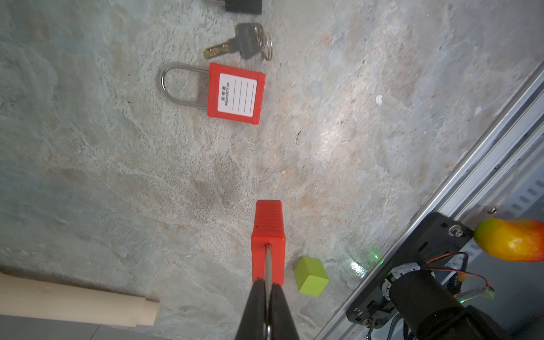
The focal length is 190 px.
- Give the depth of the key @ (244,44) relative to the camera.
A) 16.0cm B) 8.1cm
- A) 16.0cm
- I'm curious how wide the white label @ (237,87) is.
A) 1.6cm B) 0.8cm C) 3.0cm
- C) 3.0cm
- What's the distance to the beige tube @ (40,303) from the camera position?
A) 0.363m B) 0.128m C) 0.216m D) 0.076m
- C) 0.216m
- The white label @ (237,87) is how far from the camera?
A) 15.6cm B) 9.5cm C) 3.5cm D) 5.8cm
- A) 15.6cm
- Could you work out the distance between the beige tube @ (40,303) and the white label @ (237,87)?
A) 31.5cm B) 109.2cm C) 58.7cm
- A) 31.5cm
